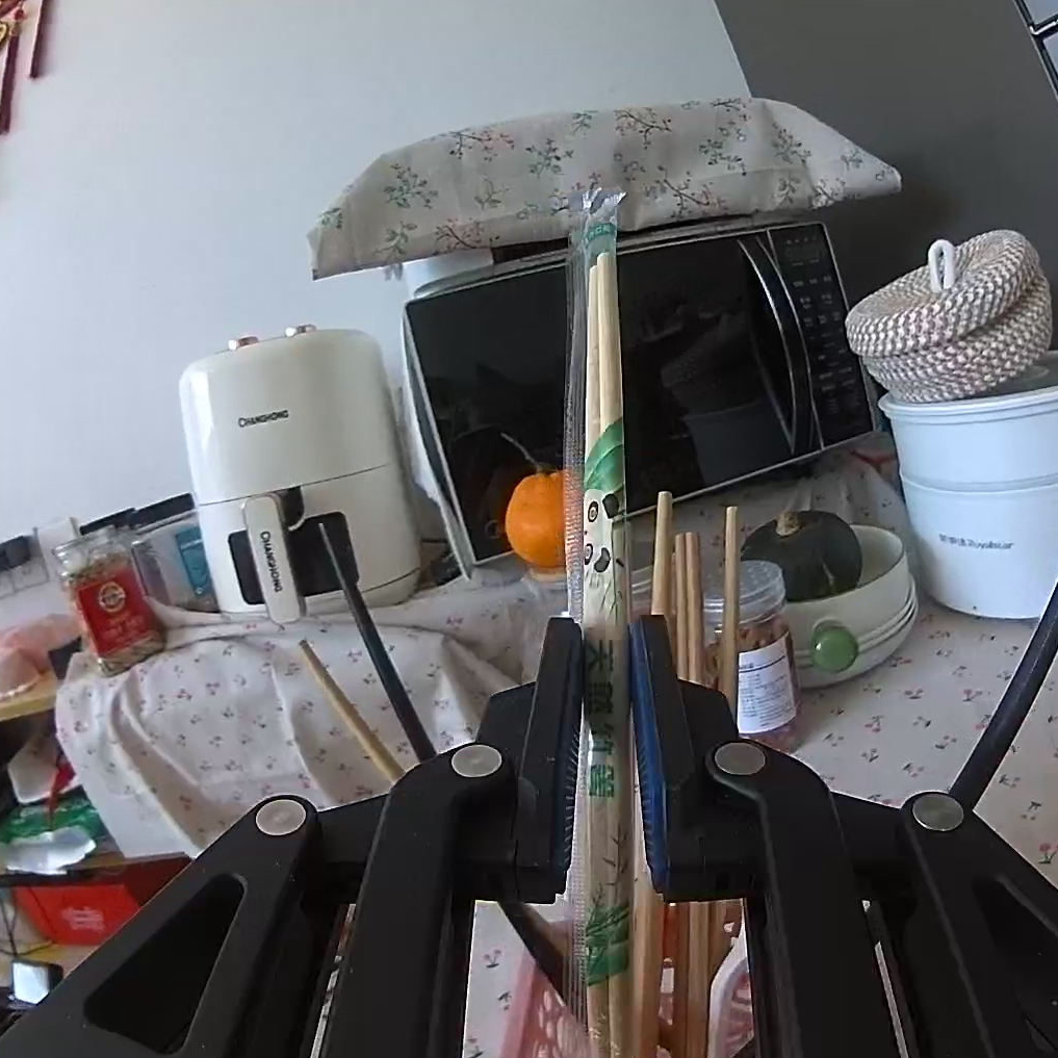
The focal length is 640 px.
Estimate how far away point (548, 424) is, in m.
0.567
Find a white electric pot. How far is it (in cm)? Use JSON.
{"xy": [1001, 470], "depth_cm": 38.1}
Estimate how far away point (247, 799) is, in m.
0.489
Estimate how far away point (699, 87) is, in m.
0.907
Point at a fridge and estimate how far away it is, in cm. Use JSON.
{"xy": [1018, 39], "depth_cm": 44.1}
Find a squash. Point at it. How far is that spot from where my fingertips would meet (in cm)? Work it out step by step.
Where the fingertips would meet: at (615, 649), depth ≈ 12.9 cm
Squash: at (533, 522), depth ≈ 45.2 cm
Forward = object depth - fingertip depth = 45.2 - 12.9 = 32.3 cm
Right of the fingertips ≈ -5.6 cm
Down from the fingertips ≈ -0.1 cm
Straight-line distance = √(forward² + right² + down²) = √(32.3² + (-5.6)² + (-0.1)²) = 32.8 cm
